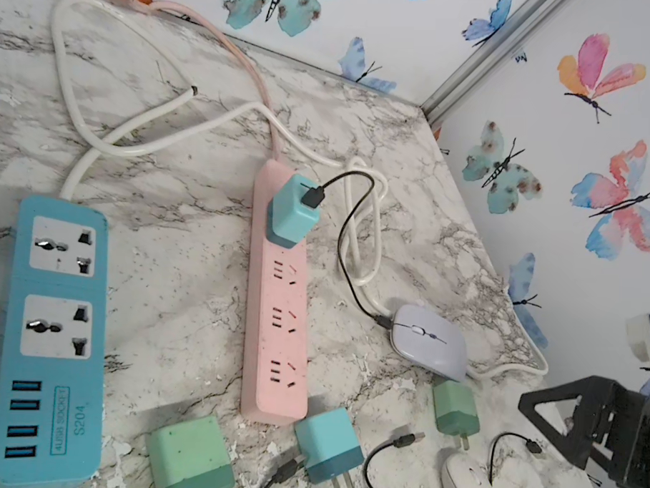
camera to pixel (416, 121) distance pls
781 millimeters or so.
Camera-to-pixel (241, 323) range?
Depth: 391 millimeters.
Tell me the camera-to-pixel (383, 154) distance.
Somewhere near 666 millimeters.
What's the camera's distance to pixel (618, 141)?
Its depth is about 666 millimeters.
